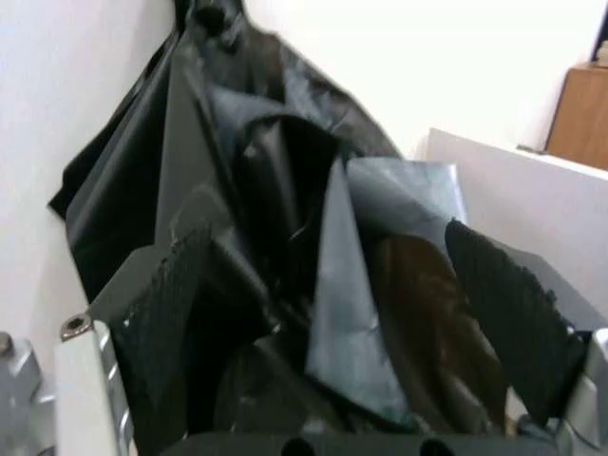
A string stretched from the white wall located at (57, 86) to the point at (115, 106) would measure 4.2 centimeters.
The white wall located at (57, 86) has a depth from the camera of 24.7 centimeters.
From where the picture was taken, the point at (86, 290) is about 26.6 centimeters away.
The 3D distance between the point at (406, 212) and the point at (528, 106) comes to 115.8 centimeters.
Out of the point at (528, 106) and the point at (110, 28), closest to the camera is the point at (110, 28).
Between the point at (516, 209) and the point at (406, 212), the object deeper in the scene is the point at (516, 209).
